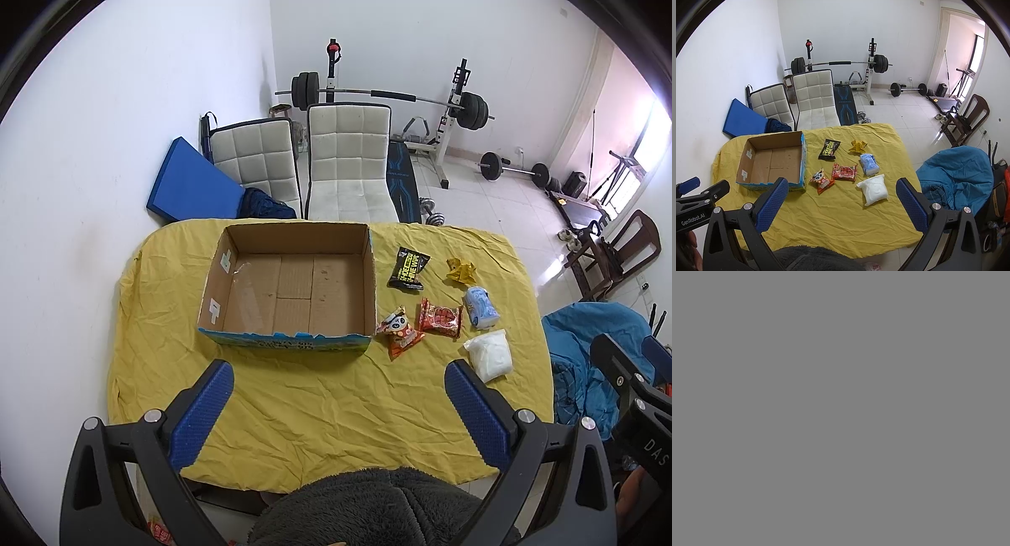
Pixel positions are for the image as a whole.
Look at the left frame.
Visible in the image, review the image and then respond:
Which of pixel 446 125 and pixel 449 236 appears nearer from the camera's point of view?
pixel 449 236

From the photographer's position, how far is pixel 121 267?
0.52 metres

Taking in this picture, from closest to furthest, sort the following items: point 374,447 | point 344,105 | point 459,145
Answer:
1. point 374,447
2. point 344,105
3. point 459,145

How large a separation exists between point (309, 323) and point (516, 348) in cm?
51.9

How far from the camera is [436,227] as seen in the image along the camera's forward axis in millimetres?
694

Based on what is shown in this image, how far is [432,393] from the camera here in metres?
0.48

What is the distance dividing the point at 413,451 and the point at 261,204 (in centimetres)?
101.5

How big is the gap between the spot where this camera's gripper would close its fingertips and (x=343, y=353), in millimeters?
401

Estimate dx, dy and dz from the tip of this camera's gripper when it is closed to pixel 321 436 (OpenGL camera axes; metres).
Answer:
(-0.022, -0.249, -0.302)

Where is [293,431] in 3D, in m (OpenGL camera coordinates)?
(-0.075, -0.277, -0.433)

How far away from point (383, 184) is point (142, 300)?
1159mm

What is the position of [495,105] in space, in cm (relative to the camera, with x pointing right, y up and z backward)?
(146.7, 164.4, -158.2)

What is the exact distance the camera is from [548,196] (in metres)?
2.12

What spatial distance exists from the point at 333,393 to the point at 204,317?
297mm

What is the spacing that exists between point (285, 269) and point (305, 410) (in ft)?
1.06

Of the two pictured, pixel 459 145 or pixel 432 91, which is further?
pixel 459 145

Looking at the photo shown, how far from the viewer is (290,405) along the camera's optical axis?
461 millimetres

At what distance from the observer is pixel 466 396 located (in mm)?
92

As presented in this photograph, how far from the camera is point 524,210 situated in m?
1.91

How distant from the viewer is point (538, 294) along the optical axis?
1.47 metres

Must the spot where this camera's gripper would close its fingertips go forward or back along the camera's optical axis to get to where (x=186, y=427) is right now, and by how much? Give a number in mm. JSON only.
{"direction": "back", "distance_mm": 59}

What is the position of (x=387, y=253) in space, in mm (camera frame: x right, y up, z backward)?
(137, 84, -641)

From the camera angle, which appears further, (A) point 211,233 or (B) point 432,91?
(B) point 432,91

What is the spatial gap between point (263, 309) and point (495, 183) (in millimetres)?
2552

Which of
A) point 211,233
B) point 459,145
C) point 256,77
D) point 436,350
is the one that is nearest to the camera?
point 436,350

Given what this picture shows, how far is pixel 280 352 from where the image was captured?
512 mm

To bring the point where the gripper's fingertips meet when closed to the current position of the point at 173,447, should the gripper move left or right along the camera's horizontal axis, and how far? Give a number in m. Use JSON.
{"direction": "left", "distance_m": 0.053}
